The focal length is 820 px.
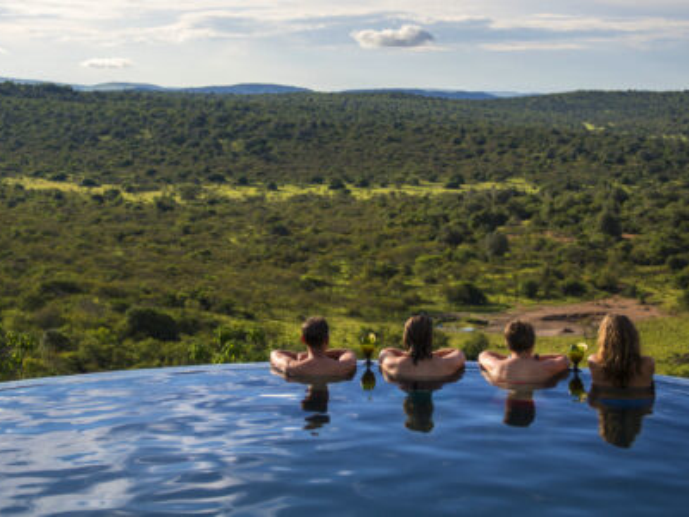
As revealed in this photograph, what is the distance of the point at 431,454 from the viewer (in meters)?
5.38

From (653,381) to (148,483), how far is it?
4.23 meters

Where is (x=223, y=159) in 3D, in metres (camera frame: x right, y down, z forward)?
(-11.75, -9.58, 78.24)

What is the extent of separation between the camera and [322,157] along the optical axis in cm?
7973

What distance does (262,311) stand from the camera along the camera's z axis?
2495cm

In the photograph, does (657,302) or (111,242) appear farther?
(111,242)

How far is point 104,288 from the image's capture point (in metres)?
26.1

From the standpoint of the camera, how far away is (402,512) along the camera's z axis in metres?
4.41

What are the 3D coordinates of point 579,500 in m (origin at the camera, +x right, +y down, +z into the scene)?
(1.29, 1.33, 4.60)

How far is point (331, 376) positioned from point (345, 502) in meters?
2.61

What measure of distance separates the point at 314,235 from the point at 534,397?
1410 inches

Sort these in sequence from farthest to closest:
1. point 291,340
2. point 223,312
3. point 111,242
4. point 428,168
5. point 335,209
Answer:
point 428,168 → point 335,209 → point 111,242 → point 223,312 → point 291,340

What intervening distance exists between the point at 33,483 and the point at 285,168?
7120 cm

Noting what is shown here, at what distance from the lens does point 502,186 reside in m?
62.9

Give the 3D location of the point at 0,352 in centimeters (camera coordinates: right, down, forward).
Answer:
(-610, 167, 1411)

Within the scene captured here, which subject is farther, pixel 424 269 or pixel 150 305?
pixel 424 269

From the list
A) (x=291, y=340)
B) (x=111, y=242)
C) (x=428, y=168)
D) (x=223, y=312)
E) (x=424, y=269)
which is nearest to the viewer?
(x=291, y=340)

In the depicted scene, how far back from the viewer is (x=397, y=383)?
7.08 m

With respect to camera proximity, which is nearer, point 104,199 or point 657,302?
point 657,302

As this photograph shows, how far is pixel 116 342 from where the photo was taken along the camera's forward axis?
1892cm

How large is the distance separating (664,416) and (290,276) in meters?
25.4

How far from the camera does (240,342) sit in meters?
18.1

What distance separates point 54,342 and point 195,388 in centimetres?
1147
